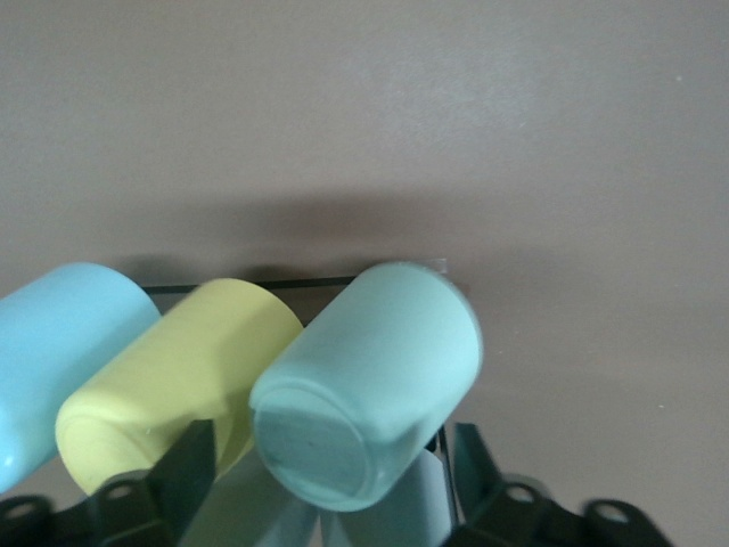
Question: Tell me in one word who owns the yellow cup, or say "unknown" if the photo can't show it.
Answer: Unknown

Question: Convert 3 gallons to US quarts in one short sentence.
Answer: Three US gallons equal 12 quarts.

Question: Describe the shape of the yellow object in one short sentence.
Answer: It is roughly cylindrical with rounded edges at its base.

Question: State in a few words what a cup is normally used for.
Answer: Holding drinks

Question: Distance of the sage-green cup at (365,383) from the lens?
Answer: 13.9 centimetres

